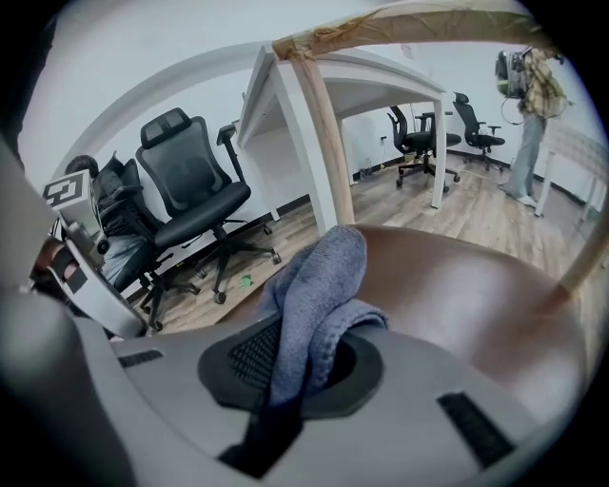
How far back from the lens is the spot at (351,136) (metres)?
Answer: ~1.255 metres
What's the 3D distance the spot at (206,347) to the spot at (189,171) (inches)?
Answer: ~42.7 inches
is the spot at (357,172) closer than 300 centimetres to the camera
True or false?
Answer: true
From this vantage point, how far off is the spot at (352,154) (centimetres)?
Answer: ~135.6 centimetres
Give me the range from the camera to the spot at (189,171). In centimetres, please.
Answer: ~74.5 centimetres
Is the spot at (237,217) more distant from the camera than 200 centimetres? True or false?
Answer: false
